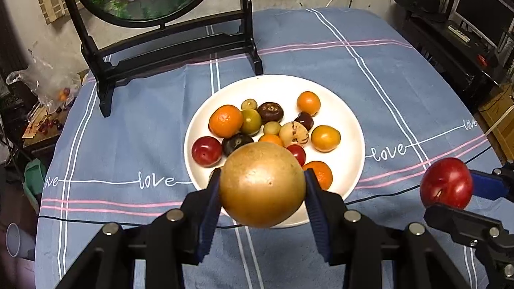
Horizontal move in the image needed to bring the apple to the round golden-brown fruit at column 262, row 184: left.
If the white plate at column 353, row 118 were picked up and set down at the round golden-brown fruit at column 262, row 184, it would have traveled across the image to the left.
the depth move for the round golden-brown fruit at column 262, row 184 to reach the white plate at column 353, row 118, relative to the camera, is farther
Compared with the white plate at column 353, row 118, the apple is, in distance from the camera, closer.
